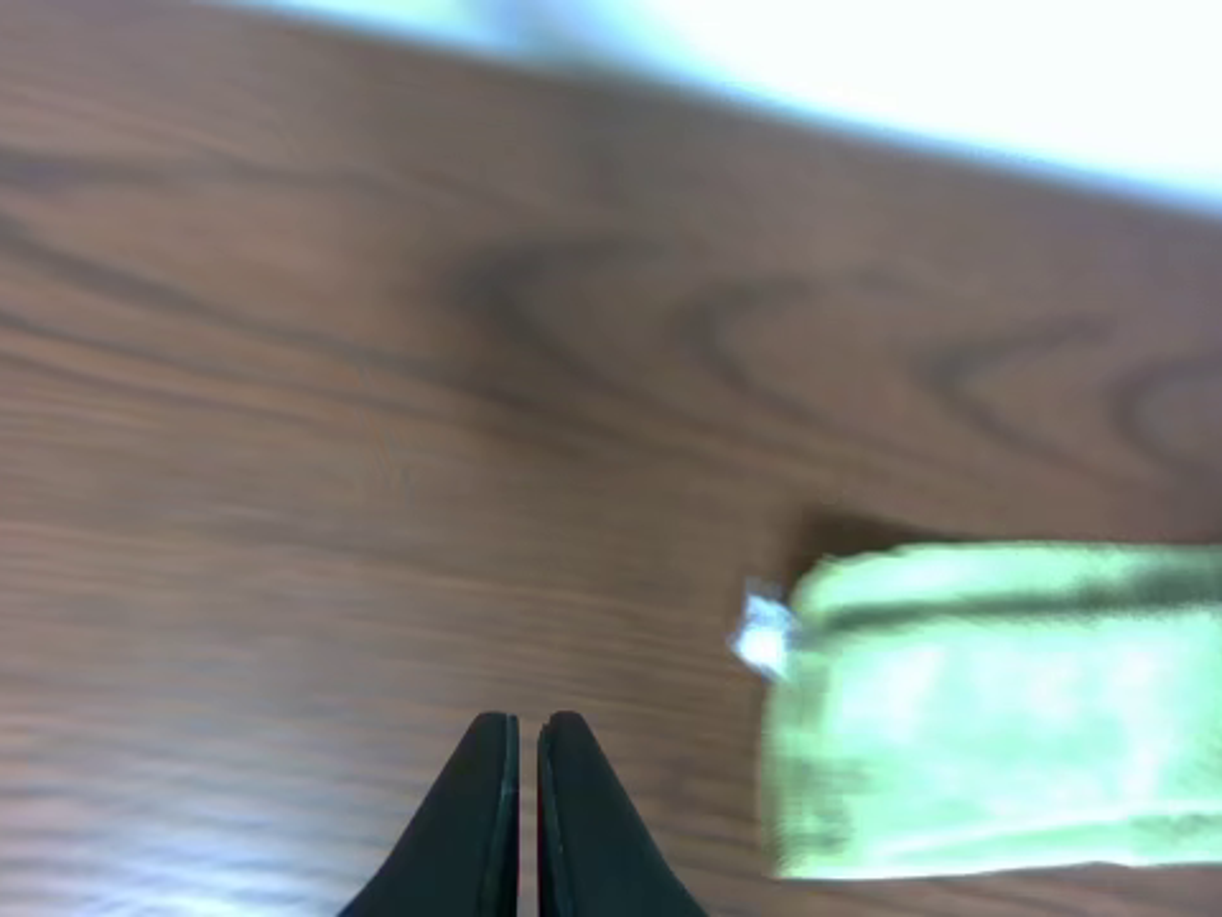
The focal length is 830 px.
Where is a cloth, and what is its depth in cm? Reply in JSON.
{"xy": [1052, 701], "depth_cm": 33.9}
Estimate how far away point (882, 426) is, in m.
0.35
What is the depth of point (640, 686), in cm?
31.2
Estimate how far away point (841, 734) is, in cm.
32.1
